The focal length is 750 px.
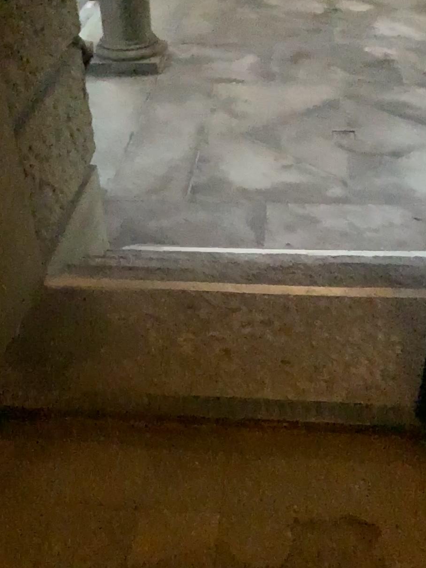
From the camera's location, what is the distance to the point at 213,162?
5011 millimetres

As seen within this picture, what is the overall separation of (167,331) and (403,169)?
9.81 ft

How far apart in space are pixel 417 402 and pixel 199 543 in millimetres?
669

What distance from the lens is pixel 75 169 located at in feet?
10.0

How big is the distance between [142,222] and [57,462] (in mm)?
2599

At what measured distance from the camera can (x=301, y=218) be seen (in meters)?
4.36

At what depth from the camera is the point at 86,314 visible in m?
2.37

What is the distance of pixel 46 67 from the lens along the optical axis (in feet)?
8.62

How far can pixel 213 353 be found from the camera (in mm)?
2181

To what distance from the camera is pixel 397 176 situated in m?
4.73

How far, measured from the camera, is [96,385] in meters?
2.06

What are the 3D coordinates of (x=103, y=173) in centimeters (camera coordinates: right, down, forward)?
(-71, -72, 490)

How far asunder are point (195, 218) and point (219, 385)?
2.42 metres

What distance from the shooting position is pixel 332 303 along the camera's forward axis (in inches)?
94.2

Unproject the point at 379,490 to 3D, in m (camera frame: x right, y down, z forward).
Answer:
(0.40, 0.50, 1.78)

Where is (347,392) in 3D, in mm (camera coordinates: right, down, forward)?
(362, 291, 2015)

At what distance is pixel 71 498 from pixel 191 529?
310 millimetres
